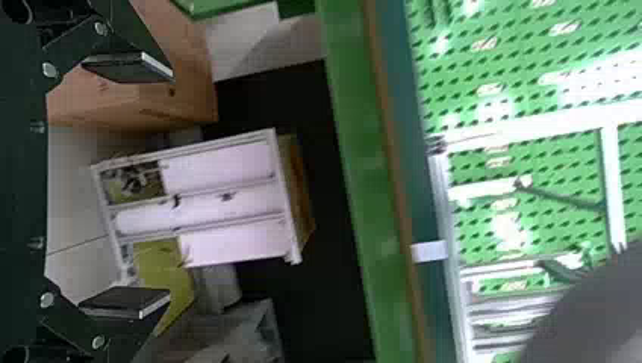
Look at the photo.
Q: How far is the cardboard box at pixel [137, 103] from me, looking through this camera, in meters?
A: Roughly 0.741 meters.
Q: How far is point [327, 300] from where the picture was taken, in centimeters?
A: I'd estimate 129.3 centimeters.
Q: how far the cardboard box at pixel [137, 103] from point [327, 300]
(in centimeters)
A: Around 96.0 centimeters, point to point.
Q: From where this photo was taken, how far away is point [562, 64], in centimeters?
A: Roughly 106.4 centimeters.
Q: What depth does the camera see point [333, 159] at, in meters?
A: Point [333, 159] sits about 1.239 meters away.
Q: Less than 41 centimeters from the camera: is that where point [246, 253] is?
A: no
